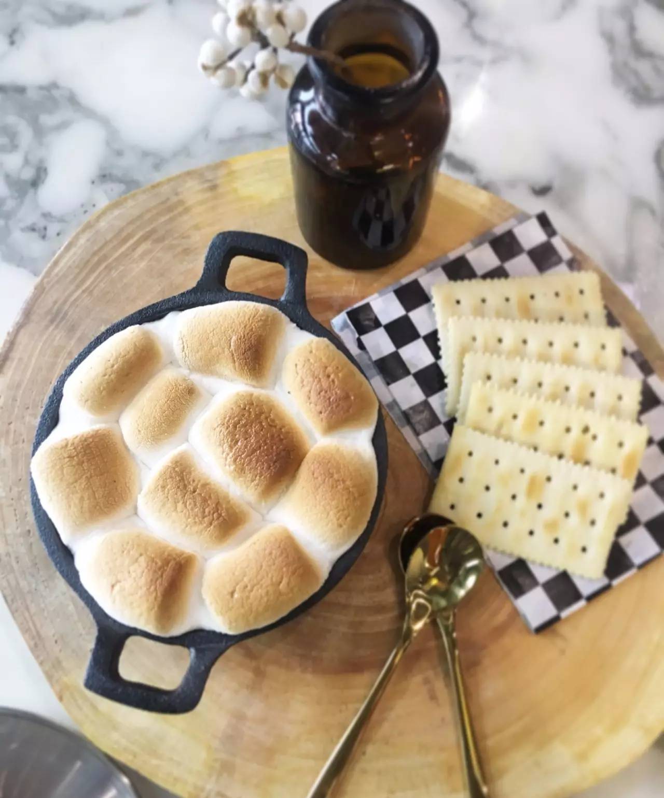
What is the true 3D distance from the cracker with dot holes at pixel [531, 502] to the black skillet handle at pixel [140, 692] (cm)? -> 15.2
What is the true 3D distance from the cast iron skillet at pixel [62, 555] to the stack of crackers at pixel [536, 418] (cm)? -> 17.4
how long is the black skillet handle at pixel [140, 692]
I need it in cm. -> 3.8
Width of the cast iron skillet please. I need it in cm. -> 11.6
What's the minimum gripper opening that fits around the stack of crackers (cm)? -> 6.8
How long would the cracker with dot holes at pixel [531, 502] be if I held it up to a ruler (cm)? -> 6.6
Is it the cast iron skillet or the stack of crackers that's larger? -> cast iron skillet
